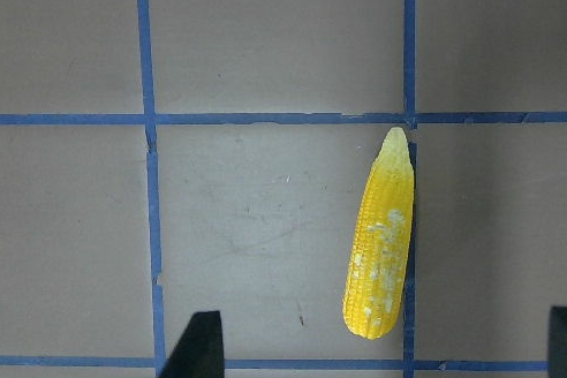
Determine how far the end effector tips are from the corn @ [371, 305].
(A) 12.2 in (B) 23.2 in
A
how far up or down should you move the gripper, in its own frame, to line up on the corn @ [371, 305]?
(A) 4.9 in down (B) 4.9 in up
A
